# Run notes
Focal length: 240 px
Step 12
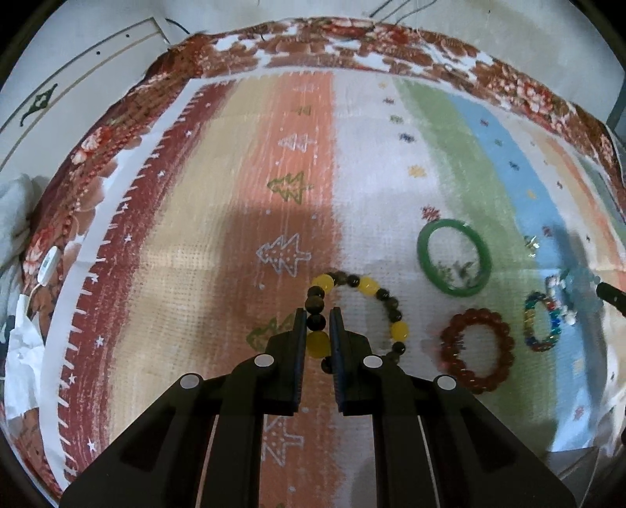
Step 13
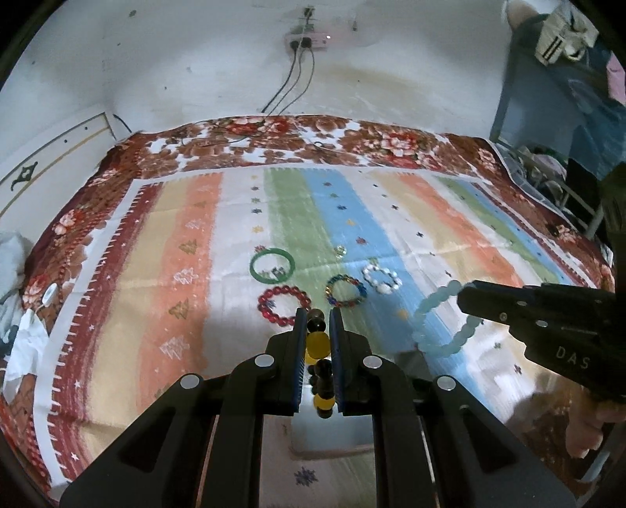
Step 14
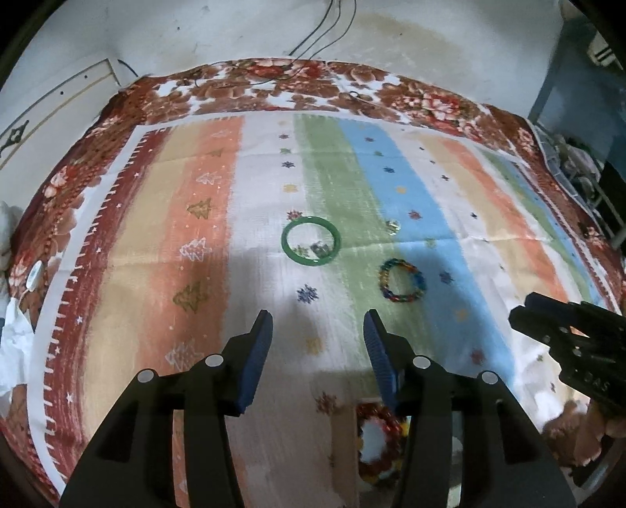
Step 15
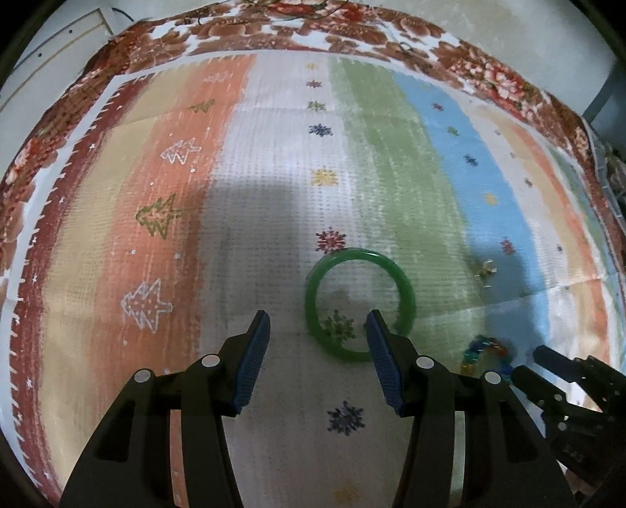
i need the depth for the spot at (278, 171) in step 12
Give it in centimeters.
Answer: 23.1 centimeters
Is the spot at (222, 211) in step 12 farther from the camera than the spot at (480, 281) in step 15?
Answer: yes
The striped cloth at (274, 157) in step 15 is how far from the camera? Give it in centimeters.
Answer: 19.2 centimeters
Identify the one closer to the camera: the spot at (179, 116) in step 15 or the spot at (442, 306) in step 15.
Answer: the spot at (442, 306) in step 15
